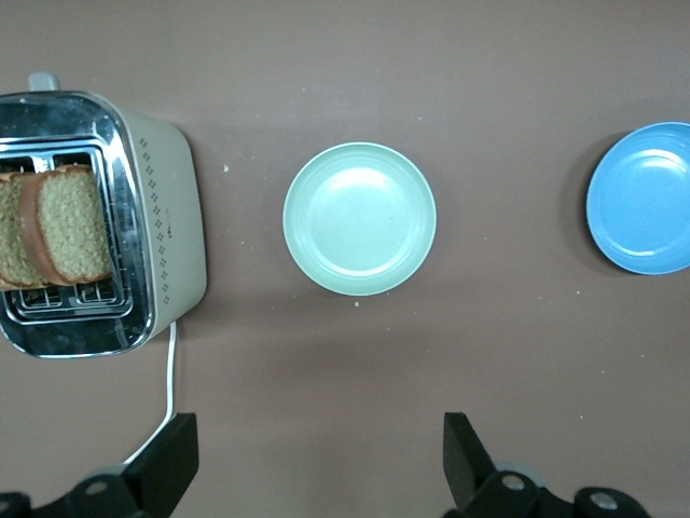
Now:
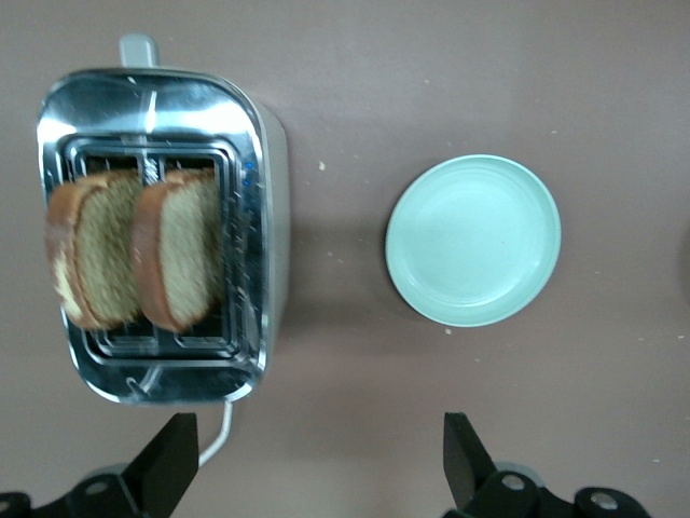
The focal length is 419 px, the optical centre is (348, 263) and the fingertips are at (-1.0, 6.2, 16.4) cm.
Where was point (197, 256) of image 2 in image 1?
[85, 230]
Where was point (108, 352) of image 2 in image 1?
[25, 315]
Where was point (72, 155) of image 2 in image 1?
out of view
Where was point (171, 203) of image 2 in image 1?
[52, 185]
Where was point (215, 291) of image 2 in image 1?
[108, 260]
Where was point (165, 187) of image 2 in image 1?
[47, 173]
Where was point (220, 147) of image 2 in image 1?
[93, 144]
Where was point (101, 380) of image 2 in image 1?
[21, 337]
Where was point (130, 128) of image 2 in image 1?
[25, 136]
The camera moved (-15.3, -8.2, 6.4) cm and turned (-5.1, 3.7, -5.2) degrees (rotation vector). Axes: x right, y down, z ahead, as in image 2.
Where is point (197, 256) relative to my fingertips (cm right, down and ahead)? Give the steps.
Same point in image 1: (85, 230)
Lens distortion: small
Without the rotation = (85, 230) rotated by (5.1, -3.7, 5.2) degrees = (48, 163)
Shift in x = 48 - 197 = -149 px
Pixels from centre = 48 - 348 = -300 px
Depth = (focal length * move right - pixels from centre * move ahead) / shift = (419 * (-15.3) - (-300) * 6.4) / (-149) = (-6410.7 - (-1920)) / (-149) = -4490.7 / (-149) = 30.1 cm
Right of the camera = (x - centre x) * depth / focal length = (197 - 348) * 30.1 / 419 = -10.8 cm
Down from the camera = (y - centre y) * depth / focal length = (256 - 263) * 30.1 / 419 = -0.5 cm
Offset = (right, down, depth) - fingertips = (-10.8, -0.5, 30.1) - (-1.0, 6.2, 16.4) = (-9.8, -6.7, 13.7) cm
If I closed now, would that point be between the fingertips? no
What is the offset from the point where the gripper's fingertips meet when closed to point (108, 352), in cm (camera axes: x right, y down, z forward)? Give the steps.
Same point in image 1: (25, 315)
Lens distortion: small
Without the rotation = (25, 315) rotated by (5.1, -3.7, 5.2) degrees = (-21, 247)
Shift in x = -21 - 108 = -129 px
Pixels from centre = -21 - 348 = -369 px
Depth = (focal length * move right - pixels from centre * move ahead) / shift = (419 * (-15.3) - (-369) * 6.4) / (-129) = (-6410.7 - (-2361.6)) / (-129) = -4049.1 / (-129) = 31.4 cm
Right of the camera ≈ -18.2 cm
Down from the camera ≈ 6.7 cm
Offset = (right, down, depth) - fingertips = (-18.2, 6.7, 31.4) - (-1.0, 6.2, 16.4) = (-17.2, 0.5, 15.0) cm
If I closed now, would that point be between the fingertips? no
